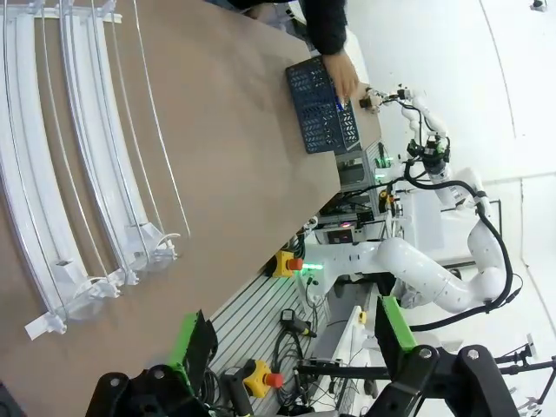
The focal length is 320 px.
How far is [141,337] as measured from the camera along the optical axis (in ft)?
1.239

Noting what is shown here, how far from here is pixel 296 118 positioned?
2.988 ft

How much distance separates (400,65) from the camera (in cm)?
344.1

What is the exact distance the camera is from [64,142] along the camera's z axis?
1.008ft

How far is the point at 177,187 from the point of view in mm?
476

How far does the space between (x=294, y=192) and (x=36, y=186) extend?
644 mm

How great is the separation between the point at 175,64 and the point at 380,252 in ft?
2.641

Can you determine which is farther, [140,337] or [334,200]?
[334,200]

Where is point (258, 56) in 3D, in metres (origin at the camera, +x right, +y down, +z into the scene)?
(-0.051, -0.404, 0.745)

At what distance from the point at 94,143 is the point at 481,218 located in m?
1.077

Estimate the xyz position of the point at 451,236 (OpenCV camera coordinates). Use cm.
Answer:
(201.0, 26.7, 328.9)

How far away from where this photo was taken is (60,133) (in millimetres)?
301

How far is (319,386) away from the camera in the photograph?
964 mm

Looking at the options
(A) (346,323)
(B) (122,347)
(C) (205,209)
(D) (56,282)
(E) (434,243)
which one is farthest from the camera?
(E) (434,243)

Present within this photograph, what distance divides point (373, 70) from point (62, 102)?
398.3 centimetres

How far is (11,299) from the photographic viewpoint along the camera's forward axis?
23.3 cm

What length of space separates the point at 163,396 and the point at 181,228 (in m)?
0.408

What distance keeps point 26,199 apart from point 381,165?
287.4cm

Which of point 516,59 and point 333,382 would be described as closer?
point 333,382

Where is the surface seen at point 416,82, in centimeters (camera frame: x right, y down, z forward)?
(171.5, -163.1, 342.7)

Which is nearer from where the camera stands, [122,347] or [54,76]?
[54,76]

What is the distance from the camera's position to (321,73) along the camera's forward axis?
0.827m

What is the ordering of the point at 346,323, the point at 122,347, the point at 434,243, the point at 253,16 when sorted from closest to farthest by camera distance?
the point at 122,347
the point at 253,16
the point at 346,323
the point at 434,243
